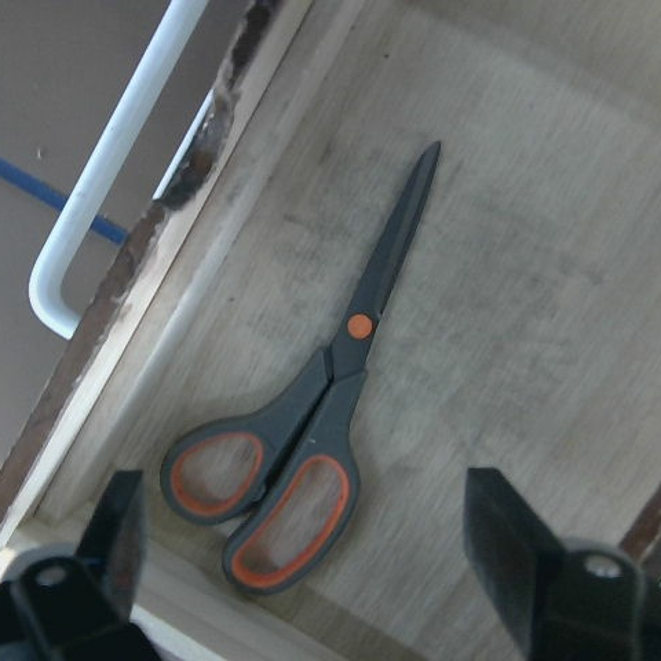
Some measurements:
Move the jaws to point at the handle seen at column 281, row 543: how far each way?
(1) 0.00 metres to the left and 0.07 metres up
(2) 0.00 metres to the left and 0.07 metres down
2
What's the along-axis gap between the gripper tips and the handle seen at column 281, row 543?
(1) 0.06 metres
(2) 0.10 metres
2
